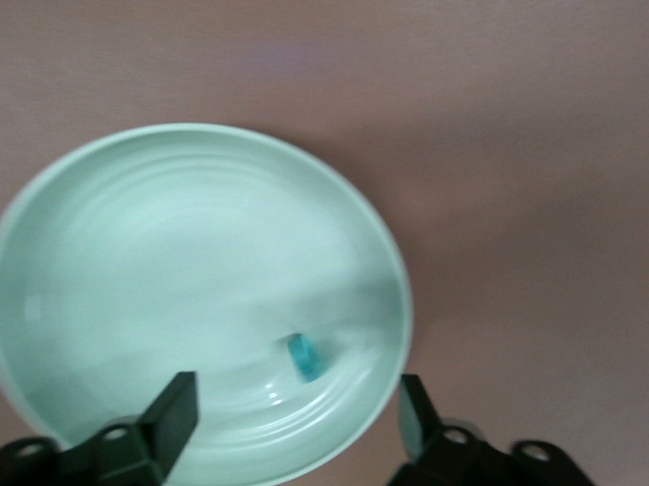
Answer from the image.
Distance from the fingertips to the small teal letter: 0.049m.
